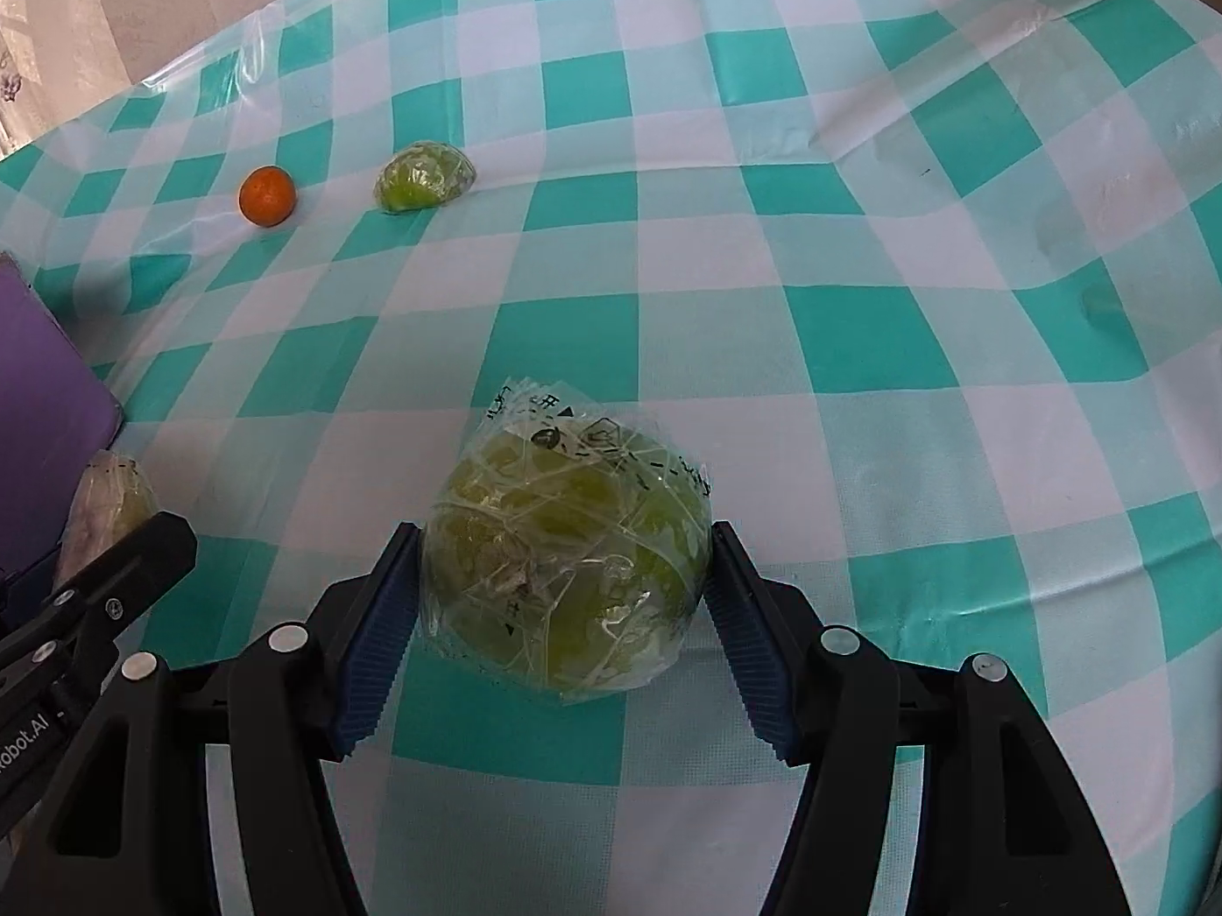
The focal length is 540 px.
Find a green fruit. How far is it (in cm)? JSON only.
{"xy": [567, 560], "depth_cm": 8.7}
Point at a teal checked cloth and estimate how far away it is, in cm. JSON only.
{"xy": [898, 212], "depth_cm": 21.9}
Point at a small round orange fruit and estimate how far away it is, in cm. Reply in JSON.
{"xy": [264, 196], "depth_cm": 32.0}
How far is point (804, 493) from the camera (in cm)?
13.9
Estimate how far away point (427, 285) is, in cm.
24.0
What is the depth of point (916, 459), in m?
0.14
